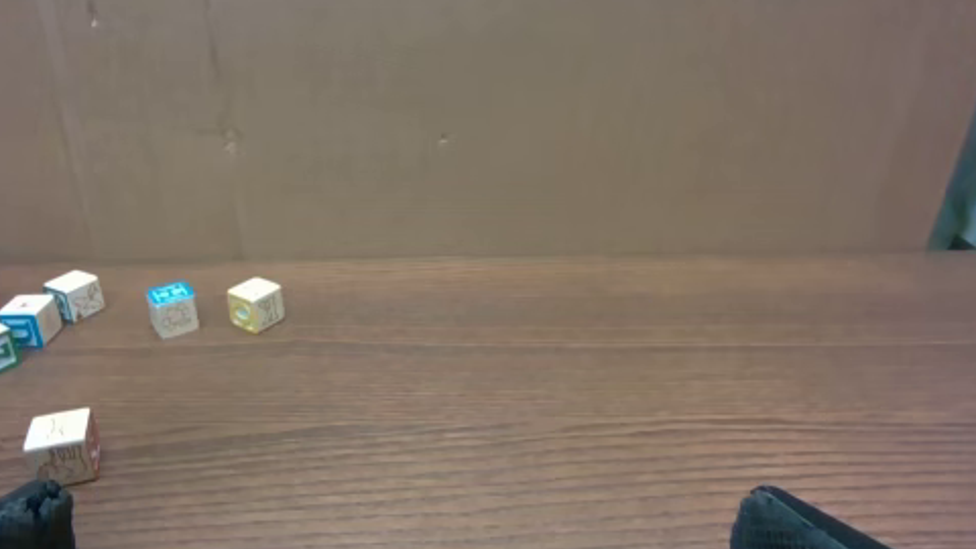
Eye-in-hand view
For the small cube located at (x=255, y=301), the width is 3.9 centimetres.
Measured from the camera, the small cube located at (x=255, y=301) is 50.1 centimetres away.
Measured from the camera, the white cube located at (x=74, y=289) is 52.4 centimetres away.
